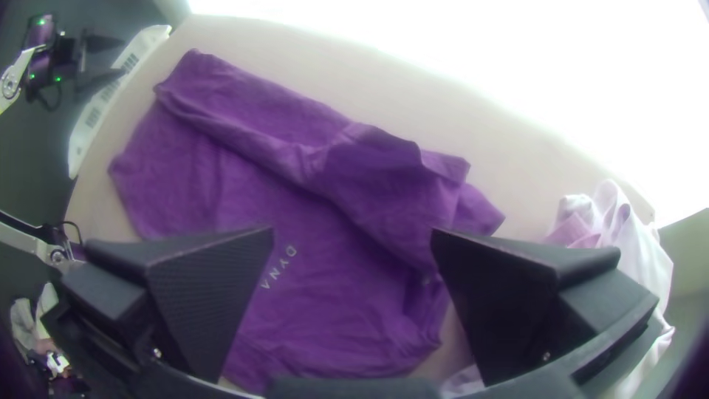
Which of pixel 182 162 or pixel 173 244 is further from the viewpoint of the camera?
pixel 182 162

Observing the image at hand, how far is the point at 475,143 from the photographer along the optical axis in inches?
11.29

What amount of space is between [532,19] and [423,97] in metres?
0.250

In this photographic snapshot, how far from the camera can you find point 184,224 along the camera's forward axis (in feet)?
0.940

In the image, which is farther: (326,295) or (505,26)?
(505,26)

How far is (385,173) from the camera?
0.711ft

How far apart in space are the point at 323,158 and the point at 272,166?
0.240 feet

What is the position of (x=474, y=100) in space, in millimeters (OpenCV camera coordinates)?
(162, -93, 310)

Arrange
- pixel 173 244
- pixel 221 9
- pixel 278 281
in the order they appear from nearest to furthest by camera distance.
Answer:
pixel 173 244, pixel 278 281, pixel 221 9

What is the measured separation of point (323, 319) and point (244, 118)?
10.92 inches

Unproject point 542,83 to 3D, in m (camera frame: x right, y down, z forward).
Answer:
(0.317, -0.146, 0.325)

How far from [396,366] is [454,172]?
18.6 centimetres

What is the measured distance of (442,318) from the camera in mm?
216

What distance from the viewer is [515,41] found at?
1.107ft

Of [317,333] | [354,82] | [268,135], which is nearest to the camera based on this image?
[317,333]

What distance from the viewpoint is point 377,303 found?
22.0cm

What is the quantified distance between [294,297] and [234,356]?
108 millimetres

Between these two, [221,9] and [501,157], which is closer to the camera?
[501,157]

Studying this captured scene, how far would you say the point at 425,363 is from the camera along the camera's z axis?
20.2cm

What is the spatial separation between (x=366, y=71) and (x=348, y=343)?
1.115 ft

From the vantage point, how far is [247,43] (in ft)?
1.342

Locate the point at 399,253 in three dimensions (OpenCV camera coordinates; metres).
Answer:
(0.039, 0.075, 0.216)

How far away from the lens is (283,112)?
32.5 cm
